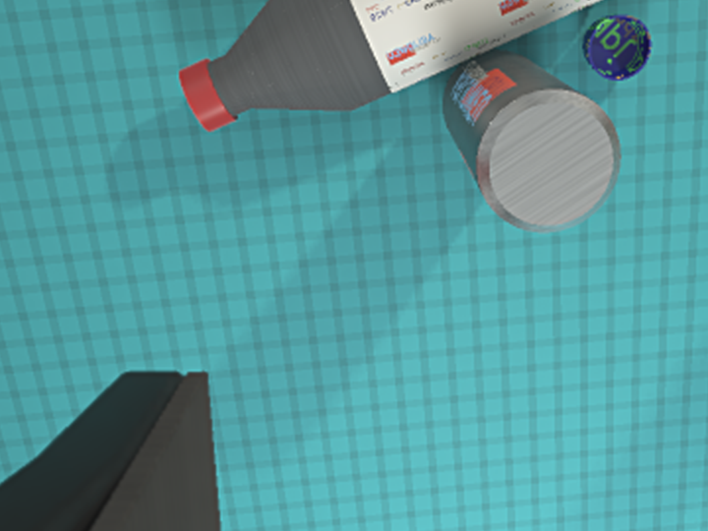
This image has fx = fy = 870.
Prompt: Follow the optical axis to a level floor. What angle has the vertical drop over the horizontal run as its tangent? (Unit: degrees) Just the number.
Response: 70

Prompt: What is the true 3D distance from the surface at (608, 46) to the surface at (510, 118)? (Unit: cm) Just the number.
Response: 14.7

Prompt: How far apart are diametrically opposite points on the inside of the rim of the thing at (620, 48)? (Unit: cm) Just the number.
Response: 2.8

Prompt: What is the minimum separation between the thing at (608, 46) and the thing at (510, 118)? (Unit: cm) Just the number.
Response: 2.1

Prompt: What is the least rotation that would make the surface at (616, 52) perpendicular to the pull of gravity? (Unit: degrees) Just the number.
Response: 0

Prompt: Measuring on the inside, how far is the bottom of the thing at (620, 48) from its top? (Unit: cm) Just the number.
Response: 1.3

